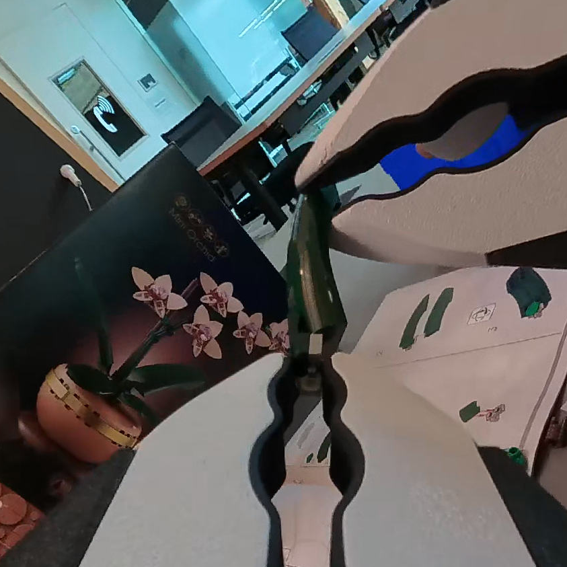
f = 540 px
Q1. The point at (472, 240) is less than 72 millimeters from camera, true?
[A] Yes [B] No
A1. [B]

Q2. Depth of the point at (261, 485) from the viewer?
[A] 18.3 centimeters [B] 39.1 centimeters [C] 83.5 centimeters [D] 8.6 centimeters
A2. [D]

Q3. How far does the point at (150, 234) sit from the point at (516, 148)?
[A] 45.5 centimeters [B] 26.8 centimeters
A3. [B]

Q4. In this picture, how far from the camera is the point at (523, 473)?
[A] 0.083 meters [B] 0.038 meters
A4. [A]

